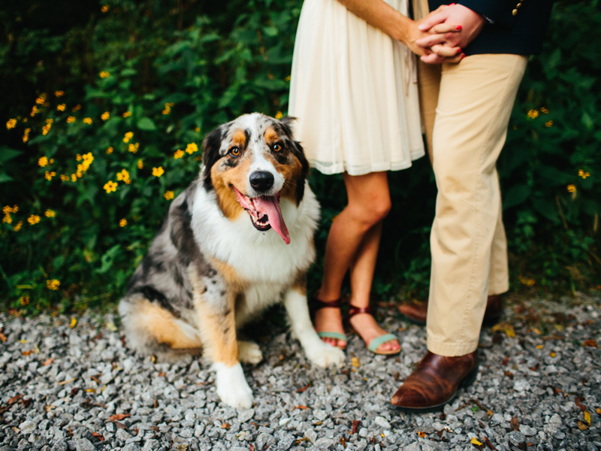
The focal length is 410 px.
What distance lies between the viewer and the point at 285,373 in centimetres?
253

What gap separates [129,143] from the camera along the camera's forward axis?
3.14m

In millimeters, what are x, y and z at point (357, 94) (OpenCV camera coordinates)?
(294, -671, 2122)

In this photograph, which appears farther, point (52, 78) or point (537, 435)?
point (52, 78)

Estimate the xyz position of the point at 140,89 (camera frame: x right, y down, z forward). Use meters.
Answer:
(-1.53, -1.30, 3.92)

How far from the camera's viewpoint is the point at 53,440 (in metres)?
2.01

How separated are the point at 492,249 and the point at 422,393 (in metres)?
0.99

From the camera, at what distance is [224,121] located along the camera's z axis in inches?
122

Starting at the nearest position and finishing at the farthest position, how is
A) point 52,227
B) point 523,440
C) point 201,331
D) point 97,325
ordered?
point 523,440 → point 201,331 → point 97,325 → point 52,227

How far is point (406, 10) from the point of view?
2.09 meters

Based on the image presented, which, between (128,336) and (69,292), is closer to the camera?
(128,336)

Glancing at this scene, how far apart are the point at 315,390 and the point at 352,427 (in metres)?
0.34

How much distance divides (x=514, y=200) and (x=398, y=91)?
57.0 inches

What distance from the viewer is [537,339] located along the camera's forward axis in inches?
106

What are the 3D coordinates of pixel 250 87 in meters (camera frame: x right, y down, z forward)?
(-0.39, -1.07, 3.19)

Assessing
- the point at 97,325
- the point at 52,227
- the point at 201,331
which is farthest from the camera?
the point at 52,227

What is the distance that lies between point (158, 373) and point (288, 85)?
2.26 metres

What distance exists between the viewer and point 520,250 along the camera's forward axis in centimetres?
331

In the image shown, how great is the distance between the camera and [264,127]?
217 centimetres

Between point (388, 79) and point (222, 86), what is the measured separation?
6.70ft

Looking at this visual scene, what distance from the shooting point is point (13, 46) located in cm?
370

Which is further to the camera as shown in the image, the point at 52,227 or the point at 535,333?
the point at 52,227

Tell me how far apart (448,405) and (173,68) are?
2.99 meters
